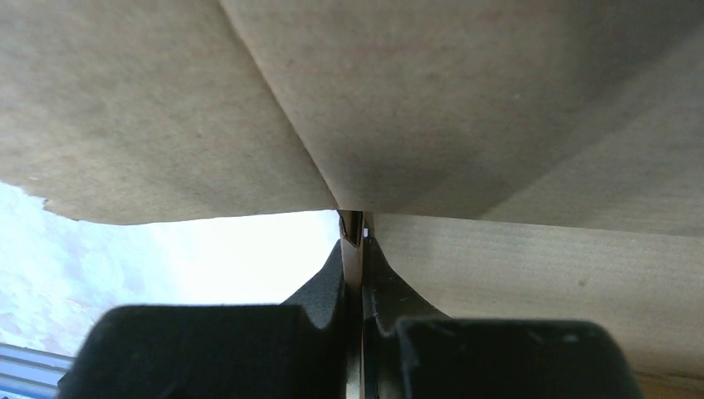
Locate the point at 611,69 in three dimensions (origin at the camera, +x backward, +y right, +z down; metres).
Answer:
(-0.066, 0.047, -0.024)

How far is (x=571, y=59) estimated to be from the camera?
65mm

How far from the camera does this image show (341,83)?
7.2cm

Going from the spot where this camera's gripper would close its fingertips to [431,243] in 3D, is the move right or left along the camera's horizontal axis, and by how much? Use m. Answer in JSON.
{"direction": "right", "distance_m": 0.032}

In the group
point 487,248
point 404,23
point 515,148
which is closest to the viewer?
point 404,23

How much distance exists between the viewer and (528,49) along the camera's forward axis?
0.063 metres

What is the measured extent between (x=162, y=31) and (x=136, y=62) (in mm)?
10

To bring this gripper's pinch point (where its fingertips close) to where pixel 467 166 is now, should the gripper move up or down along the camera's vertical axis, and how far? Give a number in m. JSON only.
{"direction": "up", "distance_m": 0.028}

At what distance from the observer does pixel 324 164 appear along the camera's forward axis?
0.303 feet

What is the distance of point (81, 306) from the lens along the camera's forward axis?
0.254 m

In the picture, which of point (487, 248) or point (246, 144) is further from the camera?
point (487, 248)

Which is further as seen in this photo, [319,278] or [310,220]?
[310,220]

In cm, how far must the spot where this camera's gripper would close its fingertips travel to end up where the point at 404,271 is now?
3.1

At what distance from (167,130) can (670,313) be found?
0.194m

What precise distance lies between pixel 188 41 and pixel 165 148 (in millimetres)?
33

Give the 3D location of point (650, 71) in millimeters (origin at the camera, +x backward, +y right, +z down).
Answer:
(-66, 54, -24)

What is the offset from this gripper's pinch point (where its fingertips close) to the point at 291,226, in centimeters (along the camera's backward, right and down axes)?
(-2.3, -3.2, -0.6)

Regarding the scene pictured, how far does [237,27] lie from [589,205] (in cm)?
9.9

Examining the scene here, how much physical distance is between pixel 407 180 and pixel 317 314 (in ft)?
0.139

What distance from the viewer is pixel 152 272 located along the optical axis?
215 millimetres

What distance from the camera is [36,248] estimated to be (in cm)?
23.5

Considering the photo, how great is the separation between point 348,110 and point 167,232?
0.528ft

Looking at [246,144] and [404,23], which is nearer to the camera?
[404,23]

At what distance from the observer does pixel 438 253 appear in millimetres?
158

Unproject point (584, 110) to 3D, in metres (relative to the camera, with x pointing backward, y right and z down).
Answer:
(-0.074, 0.047, -0.018)

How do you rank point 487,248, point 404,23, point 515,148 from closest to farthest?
point 404,23 < point 515,148 < point 487,248

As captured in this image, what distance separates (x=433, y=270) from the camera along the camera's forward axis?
0.535 feet
